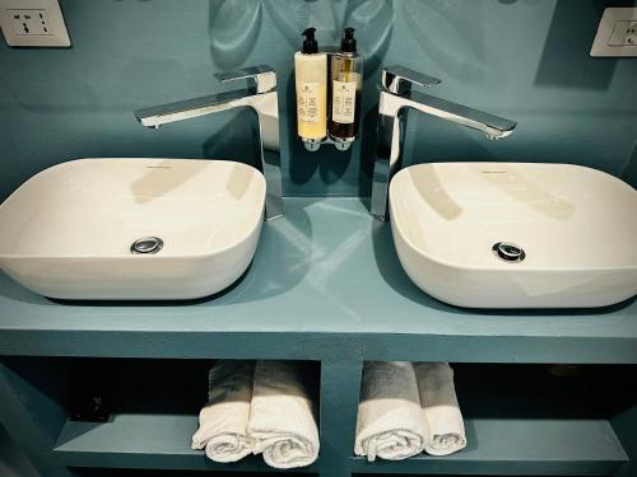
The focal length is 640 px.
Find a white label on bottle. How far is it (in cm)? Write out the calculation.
Position in the image: (343, 102)
Endpoints: (343, 124), (344, 82)
Size in the image = √((344 − 343)² + (124 − 82)²) = 42 px
Physical size ≈ 6.9 cm
Distance = focal length × physical size ÷ size in the image = 640 × 6.9 ÷ 42 = 105.1 cm
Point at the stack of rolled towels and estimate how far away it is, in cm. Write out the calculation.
Position in the image: (259, 414)
Endpoints: (208, 403), (317, 428)
Size in the image = √((317 − 208)² + (428 − 403)²) = 112 px
Physical size ≈ 19.4 cm
Distance = focal length × physical size ÷ size in the image = 640 × 19.4 ÷ 112 = 110.9 cm
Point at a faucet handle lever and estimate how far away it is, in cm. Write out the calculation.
Position in the image: (254, 75)
Endpoints: (214, 74), (275, 79)
Size in the image = √((275 − 214)² + (79 − 74)²) = 61 px
Physical size ≈ 9.9 cm
Distance = focal length × physical size ÷ size in the image = 640 × 9.9 ÷ 61 = 103.9 cm
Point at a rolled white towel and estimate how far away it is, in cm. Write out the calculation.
Position in the image: (283, 416)
Endpoints: (274, 361), (291, 467)
Size in the image = √((291 − 274)² + (467 − 361)²) = 107 px
Physical size ≈ 18.3 cm
Distance = focal length × physical size ÷ size in the image = 640 × 18.3 ÷ 107 = 109.5 cm
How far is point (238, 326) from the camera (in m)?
0.967
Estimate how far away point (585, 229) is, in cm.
109.0
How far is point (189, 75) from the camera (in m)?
1.126
